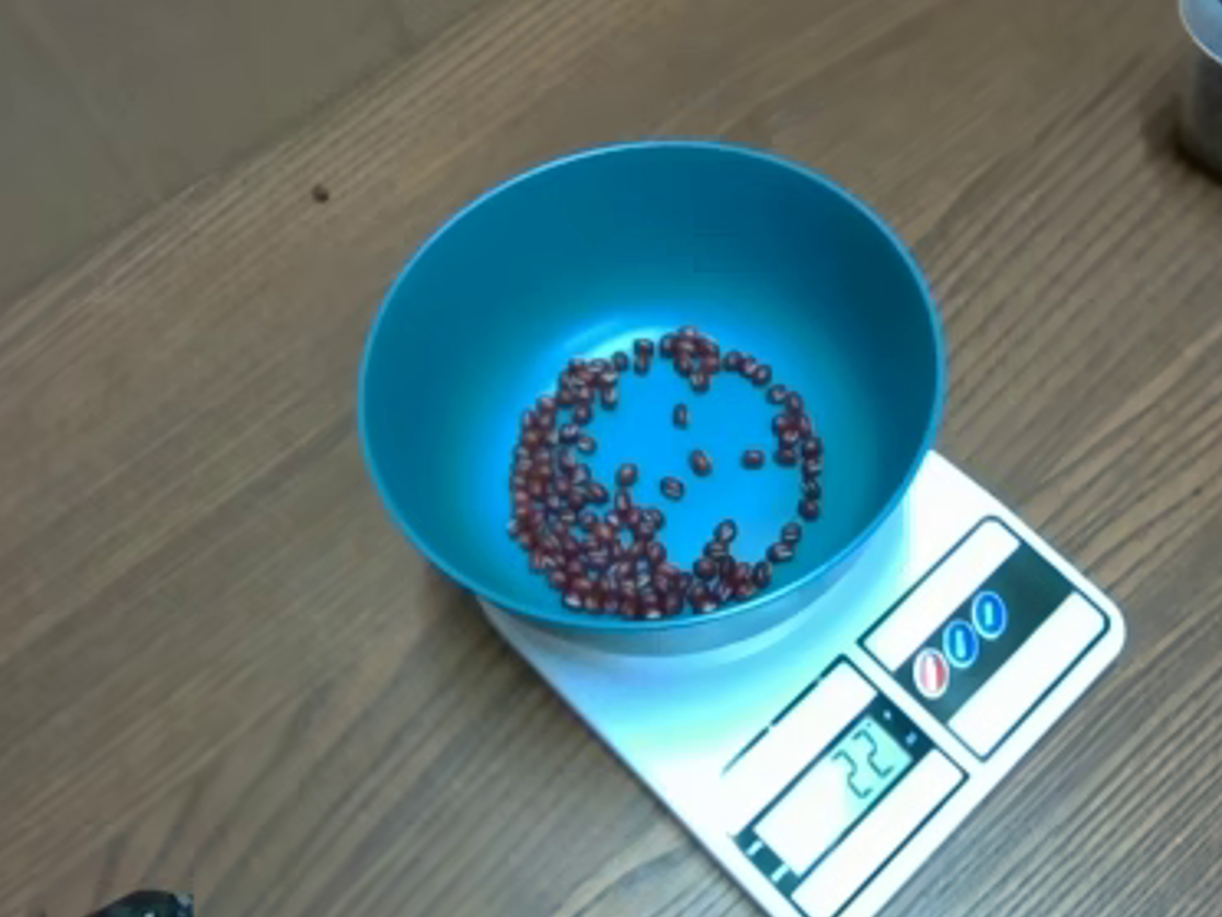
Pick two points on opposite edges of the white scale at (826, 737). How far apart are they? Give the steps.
Physical size ≈ 15.0 cm
Opposite edges: (652, 788), (963, 476)
Apparent size = sqrt((963 - 652)^2 + (788 - 476)^2) = 441 px
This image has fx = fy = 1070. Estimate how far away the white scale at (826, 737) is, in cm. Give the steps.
Distance from the camera = focal length * physical size / apparent size = 1070 * 15.0 / 441 = 36.4 cm
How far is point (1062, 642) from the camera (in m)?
0.349
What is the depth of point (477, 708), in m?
0.369
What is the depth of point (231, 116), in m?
0.478
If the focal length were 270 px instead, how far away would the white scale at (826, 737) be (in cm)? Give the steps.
Distance from the camera = focal length * physical size / apparent size = 270 * 15.0 / 441 = 9.2 cm
